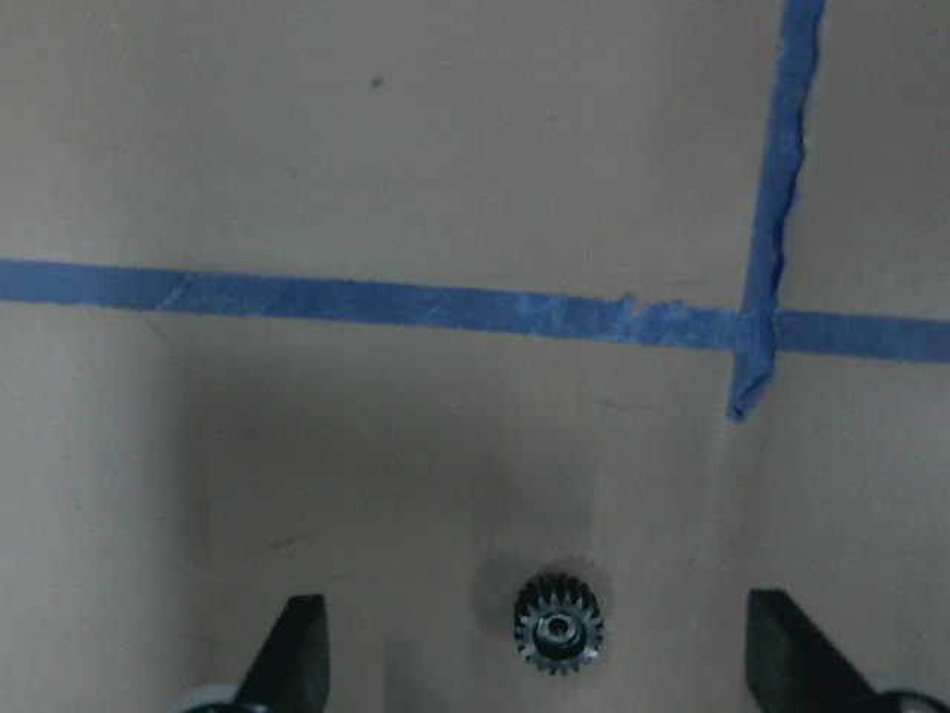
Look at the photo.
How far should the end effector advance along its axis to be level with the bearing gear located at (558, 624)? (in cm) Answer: About 1.0 cm.
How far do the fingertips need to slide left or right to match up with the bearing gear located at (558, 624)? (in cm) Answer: 0.7 cm to the right.
